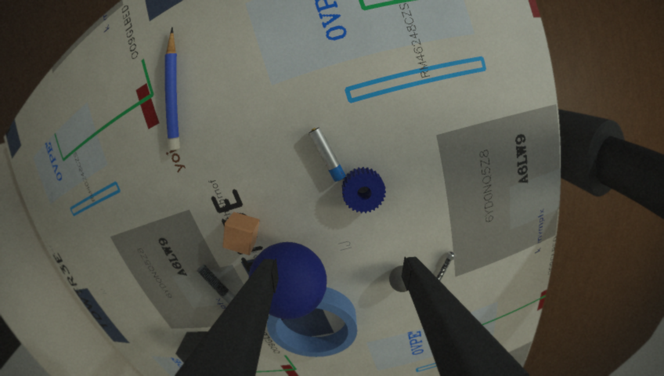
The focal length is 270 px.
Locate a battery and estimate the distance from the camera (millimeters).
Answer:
(326, 153), 206 millimeters

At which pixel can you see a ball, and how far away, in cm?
(294,280), 19.0 cm

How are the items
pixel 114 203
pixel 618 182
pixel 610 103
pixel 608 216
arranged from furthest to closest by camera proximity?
pixel 608 216, pixel 610 103, pixel 114 203, pixel 618 182

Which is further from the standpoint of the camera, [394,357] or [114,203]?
[394,357]

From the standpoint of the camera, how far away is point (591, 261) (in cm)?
100.9

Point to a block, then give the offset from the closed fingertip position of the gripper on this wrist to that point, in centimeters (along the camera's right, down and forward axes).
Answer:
(240, 233), offset (-8.1, -1.0, 5.9)

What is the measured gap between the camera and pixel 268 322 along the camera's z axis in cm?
25.2

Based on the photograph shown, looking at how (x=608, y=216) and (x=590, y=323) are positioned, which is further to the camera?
(x=590, y=323)

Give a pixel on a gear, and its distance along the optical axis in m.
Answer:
(367, 197), 0.217 m

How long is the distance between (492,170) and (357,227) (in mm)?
136

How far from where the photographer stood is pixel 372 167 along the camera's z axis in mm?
220

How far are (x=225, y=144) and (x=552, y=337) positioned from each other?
7.098ft

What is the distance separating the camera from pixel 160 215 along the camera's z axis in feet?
0.784

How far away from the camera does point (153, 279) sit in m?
0.270

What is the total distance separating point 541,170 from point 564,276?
4.648 feet

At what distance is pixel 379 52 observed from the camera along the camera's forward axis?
18.9 cm

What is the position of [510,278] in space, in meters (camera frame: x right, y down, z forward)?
(0.212, 0.107, 0.263)

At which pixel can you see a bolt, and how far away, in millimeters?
(446, 264), 246 millimeters

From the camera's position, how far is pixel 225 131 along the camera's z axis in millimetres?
211

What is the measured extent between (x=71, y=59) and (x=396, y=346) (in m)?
0.521

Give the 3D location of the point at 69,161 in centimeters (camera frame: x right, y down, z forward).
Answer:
(-31.8, -3.2, 21.9)

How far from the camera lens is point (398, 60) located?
19.1 cm
